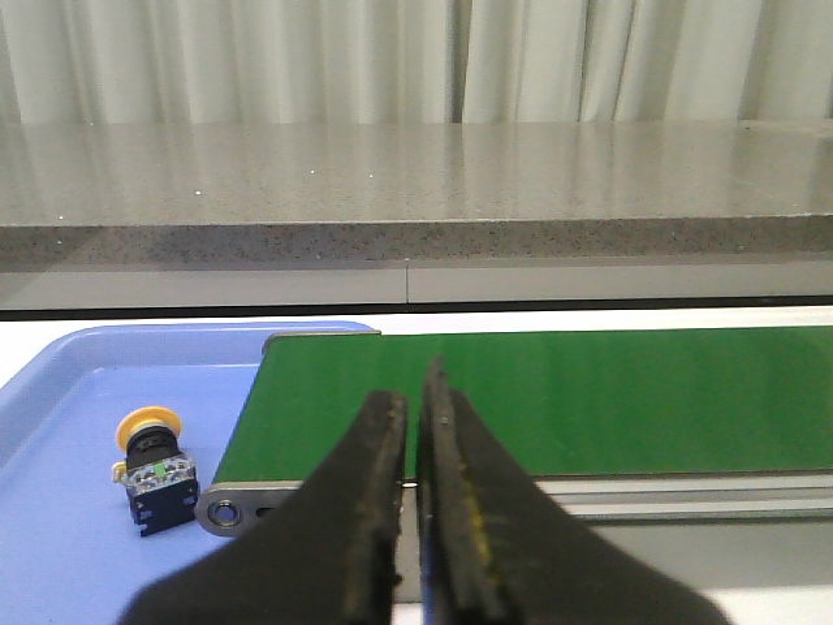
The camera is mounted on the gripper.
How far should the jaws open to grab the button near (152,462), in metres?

0.042 m

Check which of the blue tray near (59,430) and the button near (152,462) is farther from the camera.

the blue tray

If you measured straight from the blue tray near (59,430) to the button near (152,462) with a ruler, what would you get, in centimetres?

12.6 cm

